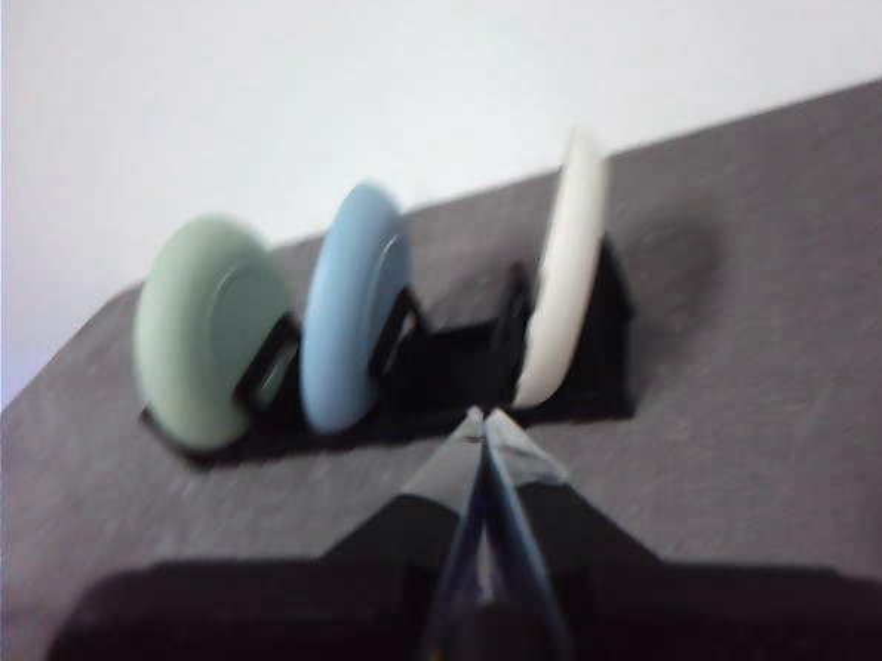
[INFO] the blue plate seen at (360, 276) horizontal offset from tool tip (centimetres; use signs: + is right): -8.3
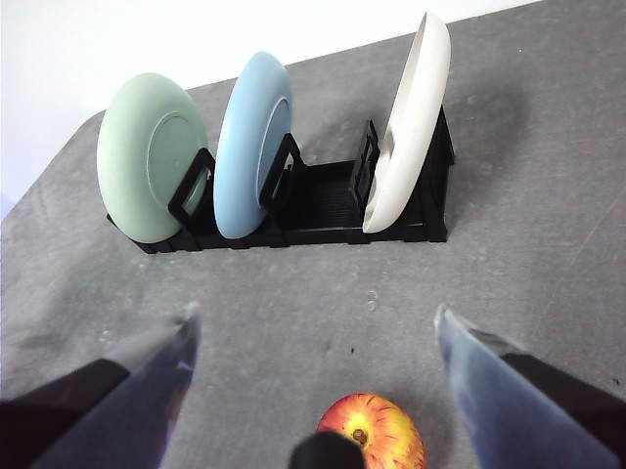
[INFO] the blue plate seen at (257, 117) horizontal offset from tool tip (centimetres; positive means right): -5.6
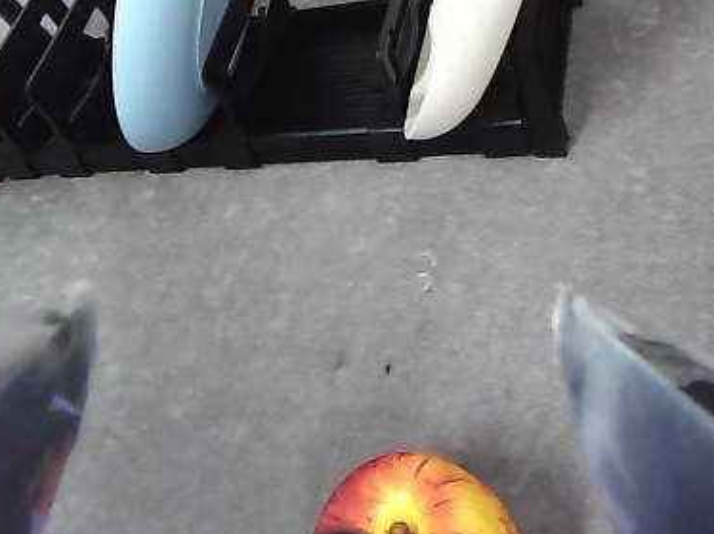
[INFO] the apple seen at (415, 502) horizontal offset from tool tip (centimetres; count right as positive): +2.9
